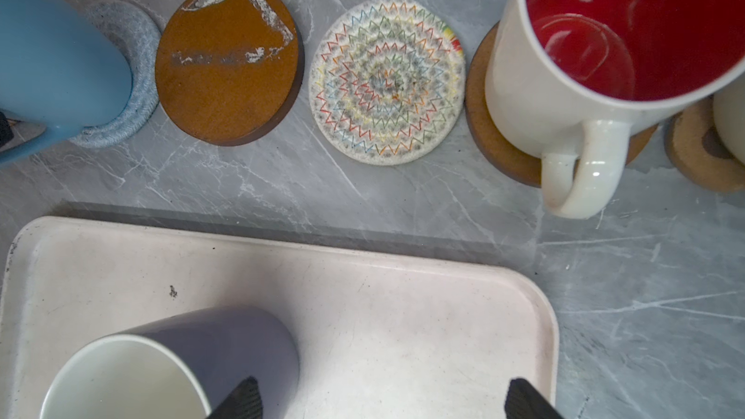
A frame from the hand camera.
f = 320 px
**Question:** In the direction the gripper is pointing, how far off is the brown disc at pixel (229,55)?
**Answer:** 18.2 cm

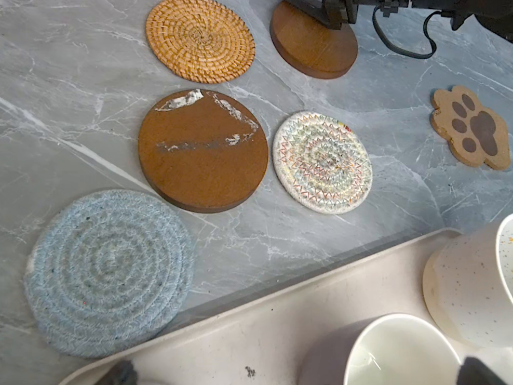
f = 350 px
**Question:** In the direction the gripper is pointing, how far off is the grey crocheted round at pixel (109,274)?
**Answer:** 13.0 cm

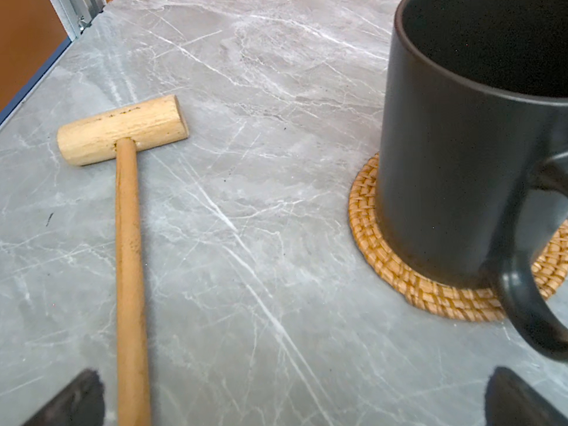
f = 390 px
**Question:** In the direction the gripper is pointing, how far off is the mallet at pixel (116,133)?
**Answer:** 16.2 cm

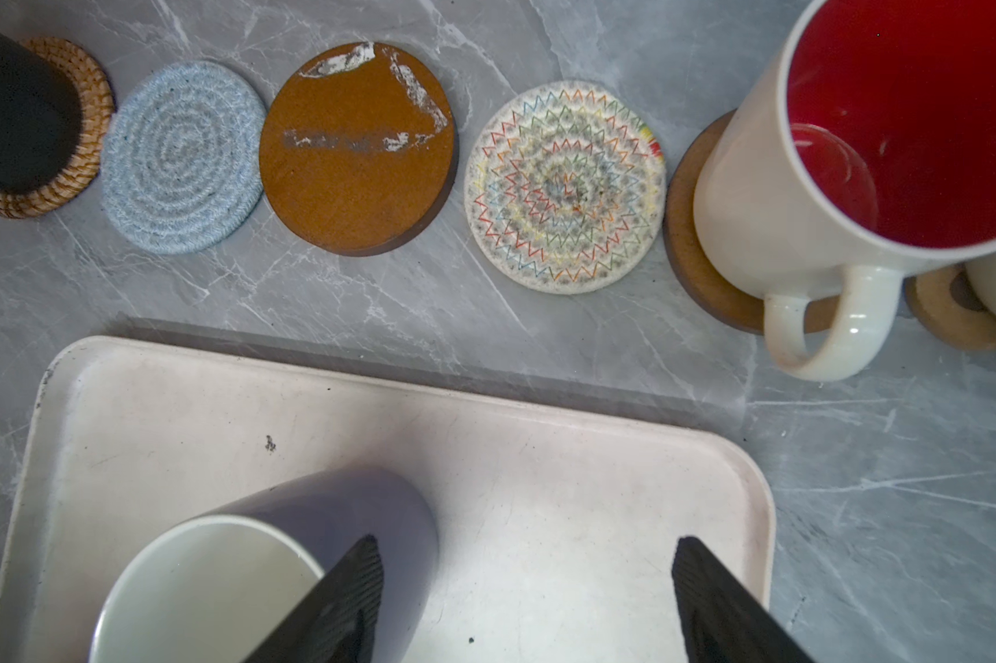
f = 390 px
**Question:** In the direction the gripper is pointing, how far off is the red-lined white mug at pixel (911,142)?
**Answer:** 10.7 cm

